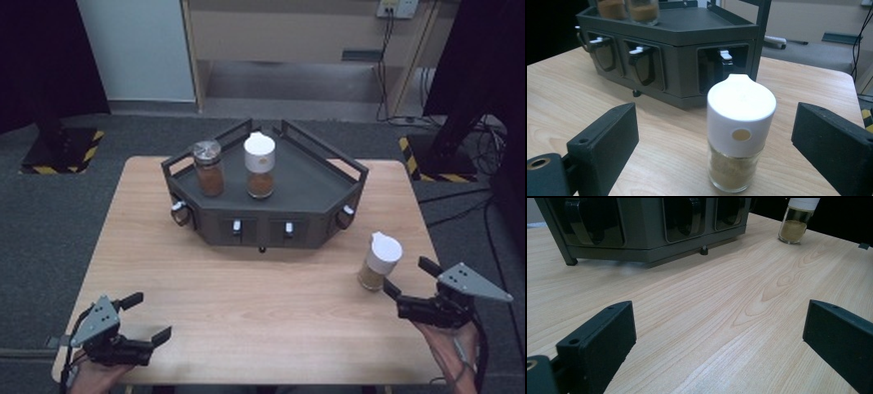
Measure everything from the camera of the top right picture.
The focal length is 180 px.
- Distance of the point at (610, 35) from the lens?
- 33.8 cm
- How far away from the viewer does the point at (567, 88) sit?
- 43.1 cm
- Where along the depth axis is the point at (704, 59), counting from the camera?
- 28.9 cm
